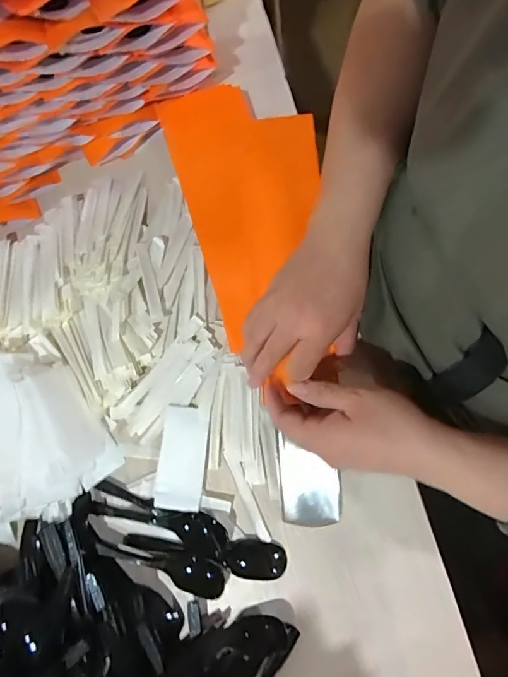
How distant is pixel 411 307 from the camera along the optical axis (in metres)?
0.332

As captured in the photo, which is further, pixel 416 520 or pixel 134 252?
pixel 134 252

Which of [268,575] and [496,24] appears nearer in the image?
[496,24]

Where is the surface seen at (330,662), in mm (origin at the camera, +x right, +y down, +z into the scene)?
(68, 287, 376)

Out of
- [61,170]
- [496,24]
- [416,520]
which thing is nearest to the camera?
[496,24]

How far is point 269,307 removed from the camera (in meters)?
0.355

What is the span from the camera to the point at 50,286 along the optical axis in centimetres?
41.5

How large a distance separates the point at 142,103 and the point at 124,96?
0.063 ft

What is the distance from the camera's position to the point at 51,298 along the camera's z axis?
1.353 feet

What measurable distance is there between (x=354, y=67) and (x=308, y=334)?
213 mm

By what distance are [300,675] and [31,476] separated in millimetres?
294

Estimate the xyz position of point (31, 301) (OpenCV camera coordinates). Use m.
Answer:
(-0.220, -0.037, 0.406)

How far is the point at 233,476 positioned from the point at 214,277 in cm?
20.3

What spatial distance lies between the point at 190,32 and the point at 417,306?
33.2 centimetres

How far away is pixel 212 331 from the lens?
0.425 m

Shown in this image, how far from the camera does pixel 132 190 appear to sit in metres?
0.459

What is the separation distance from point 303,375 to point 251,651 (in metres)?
0.255

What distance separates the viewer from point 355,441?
0.962ft

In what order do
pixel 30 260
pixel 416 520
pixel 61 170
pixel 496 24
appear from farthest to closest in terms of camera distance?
1. pixel 61 170
2. pixel 30 260
3. pixel 416 520
4. pixel 496 24

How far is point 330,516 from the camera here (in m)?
0.390

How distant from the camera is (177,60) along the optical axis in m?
0.403

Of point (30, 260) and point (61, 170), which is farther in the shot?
point (61, 170)

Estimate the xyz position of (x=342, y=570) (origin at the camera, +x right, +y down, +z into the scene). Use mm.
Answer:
(81, 212, 384)
